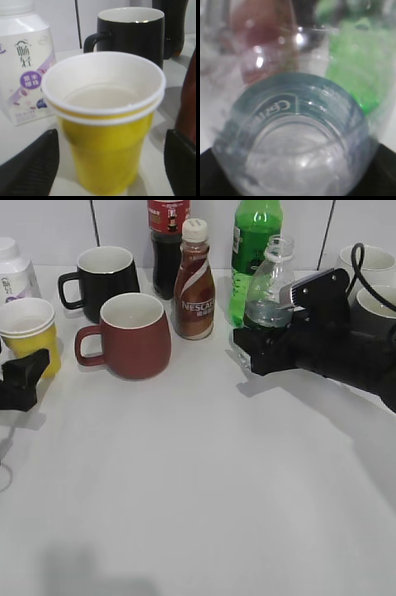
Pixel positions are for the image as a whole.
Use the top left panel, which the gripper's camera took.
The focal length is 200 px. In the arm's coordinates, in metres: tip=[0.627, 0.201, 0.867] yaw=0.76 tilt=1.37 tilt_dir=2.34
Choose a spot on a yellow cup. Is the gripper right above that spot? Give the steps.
Yellow cup: at (106, 134)
Where the gripper would land: (111, 179)
Offset right in the picture ≈ -0.001 m
Offset up in the picture ≈ -0.011 m (measured parallel to the ground, though from here the point appears above the landing spot)
Picture right, in the arm's axes = (cos(yaw), sin(yaw)) = (cos(0.76), sin(0.76)) = (0.725, 0.689)
Picture up, in the arm's axes = (-sin(yaw), cos(yaw)) = (-0.689, 0.725)
Move = offset right × picture right + offset up × picture up = -0.001 × (0.725, 0.689) + (-0.011) × (-0.689, 0.725) = (0.007, -0.009) m
Target = tip + move = (0.627, 0.201) + (0.007, -0.009) = (0.634, 0.192) m
Distance to move = √(0.007² + (-0.009)²) = 0.011 m
Lined up (within 0.02 m)? 0.011 < 0.02, so yes
